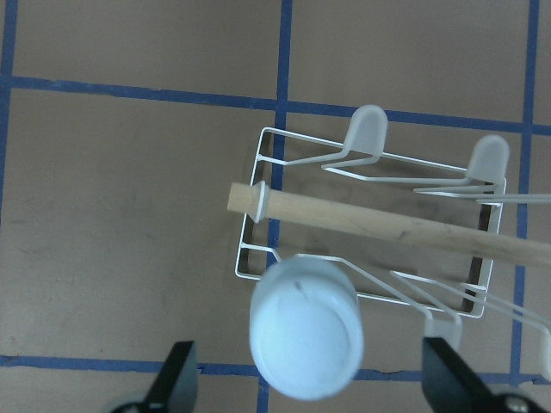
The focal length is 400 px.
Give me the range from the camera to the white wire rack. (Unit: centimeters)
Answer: 20.8 centimetres
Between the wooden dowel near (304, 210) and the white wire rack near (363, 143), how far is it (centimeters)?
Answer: 5.2 centimetres
